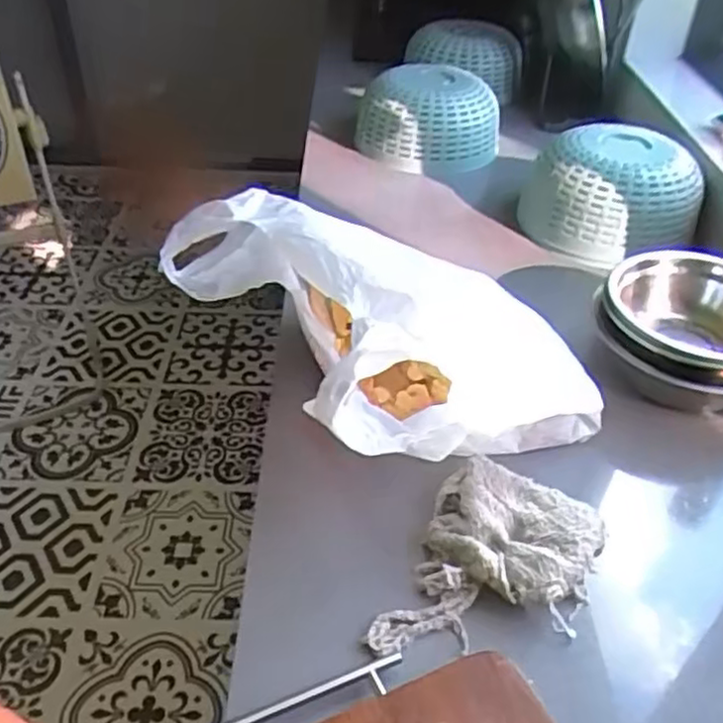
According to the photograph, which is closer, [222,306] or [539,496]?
[539,496]

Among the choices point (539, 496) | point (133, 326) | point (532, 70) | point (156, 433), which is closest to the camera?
point (539, 496)

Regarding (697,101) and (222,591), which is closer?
(697,101)

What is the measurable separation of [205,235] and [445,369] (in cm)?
28.1

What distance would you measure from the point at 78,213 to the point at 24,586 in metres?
1.54

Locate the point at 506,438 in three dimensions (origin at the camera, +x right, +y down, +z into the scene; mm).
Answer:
(131, 69, 646)

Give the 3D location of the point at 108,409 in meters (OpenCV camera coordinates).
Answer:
(-0.654, 0.124, 1.849)

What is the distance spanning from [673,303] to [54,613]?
1276 mm

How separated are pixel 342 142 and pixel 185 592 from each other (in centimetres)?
94.4

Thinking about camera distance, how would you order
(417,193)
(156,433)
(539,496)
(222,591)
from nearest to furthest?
(539,496) → (417,193) → (222,591) → (156,433)

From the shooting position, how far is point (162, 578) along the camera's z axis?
149.2 centimetres

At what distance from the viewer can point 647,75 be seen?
1.24 meters

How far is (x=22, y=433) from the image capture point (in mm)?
1783

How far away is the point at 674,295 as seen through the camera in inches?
31.46

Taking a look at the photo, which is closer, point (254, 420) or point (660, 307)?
point (660, 307)

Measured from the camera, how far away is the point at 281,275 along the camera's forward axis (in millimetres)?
619

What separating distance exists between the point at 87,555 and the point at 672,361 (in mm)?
1278

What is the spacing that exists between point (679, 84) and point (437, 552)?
106.8cm

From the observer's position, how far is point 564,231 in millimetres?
930

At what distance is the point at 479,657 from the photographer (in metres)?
0.50

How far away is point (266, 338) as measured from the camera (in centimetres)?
209.1

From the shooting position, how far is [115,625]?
1.41 metres

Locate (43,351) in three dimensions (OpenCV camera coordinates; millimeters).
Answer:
(-906, -30, 2035)
